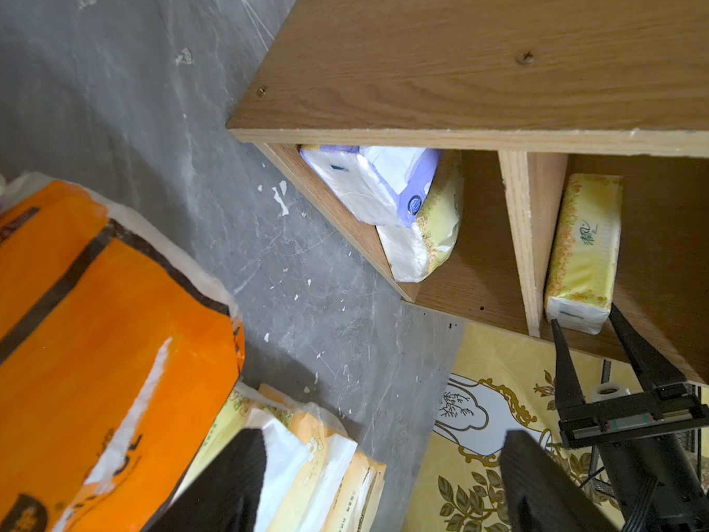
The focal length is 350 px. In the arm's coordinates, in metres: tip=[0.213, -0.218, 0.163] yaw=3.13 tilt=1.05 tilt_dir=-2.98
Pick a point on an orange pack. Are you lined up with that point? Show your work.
Orange pack: pixel (59, 361)
Going straight down, the gripper lands at: (195, 356)
Error right in the image ≈ -0.038 m
Error up in the image ≈ 0.023 m
Image right, in the arm's axes = (cos(yaw), sin(yaw)) = (cos(3.13), sin(3.13)) = (-1.000, 0.012)
Image up, in the arm's axes = (-sin(yaw), cos(yaw)) = (-0.012, -1.000)
Move = error right · image right + error up · image up = -0.038 · (-1.000, 0.012) + 0.023 · (-0.012, -1.000) = (0.038, -0.023) m
Goal = tip + move = (0.213, -0.218) + (0.038, -0.023) = (0.251, -0.241) m
Length of the move = √(0.038² + (-0.023)²) = 0.044 m
Lined up (within 0.02 m)? 0.044 ≥ 0.02, so no
